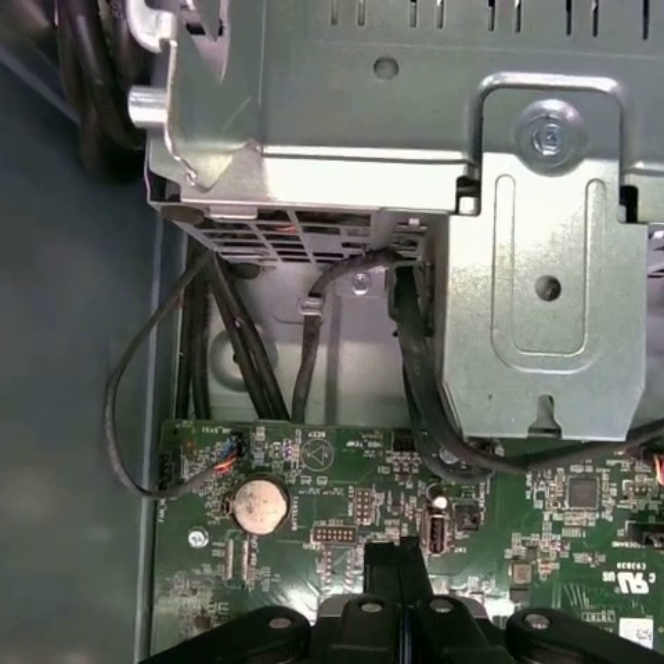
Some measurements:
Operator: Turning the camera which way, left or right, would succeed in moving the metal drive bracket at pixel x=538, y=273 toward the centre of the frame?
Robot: Right
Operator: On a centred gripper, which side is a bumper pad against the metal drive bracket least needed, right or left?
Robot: Left
